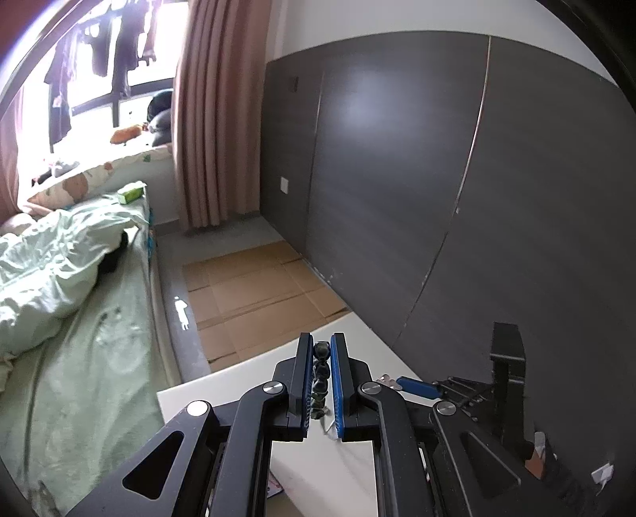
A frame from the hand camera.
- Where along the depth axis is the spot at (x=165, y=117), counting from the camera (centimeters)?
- 110.8 centimeters.
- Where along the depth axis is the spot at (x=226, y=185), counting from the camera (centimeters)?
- 149.6 centimeters.
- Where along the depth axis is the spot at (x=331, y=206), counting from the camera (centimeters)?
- 107.7 centimeters.
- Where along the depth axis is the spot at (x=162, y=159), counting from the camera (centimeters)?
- 121.2 centimeters.
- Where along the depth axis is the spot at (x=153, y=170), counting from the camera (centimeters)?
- 121.0 centimeters.
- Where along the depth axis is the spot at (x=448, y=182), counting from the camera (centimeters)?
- 58.8 centimeters.
